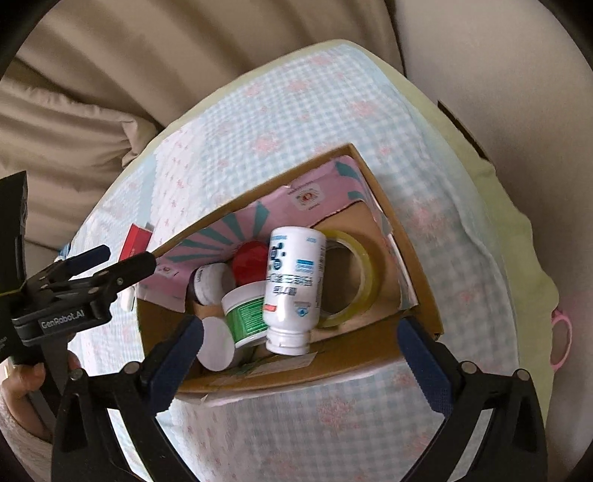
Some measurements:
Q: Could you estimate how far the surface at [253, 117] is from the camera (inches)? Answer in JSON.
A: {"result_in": 15.0}
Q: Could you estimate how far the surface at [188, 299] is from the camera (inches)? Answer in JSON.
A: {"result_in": 12.1}
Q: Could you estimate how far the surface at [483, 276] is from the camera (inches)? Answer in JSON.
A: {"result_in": 6.9}
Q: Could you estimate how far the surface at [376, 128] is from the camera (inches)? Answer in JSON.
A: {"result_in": 10.8}
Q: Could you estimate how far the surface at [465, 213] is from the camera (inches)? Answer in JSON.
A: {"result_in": 7.8}
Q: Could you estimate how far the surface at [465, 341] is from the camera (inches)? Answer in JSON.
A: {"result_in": 6.5}
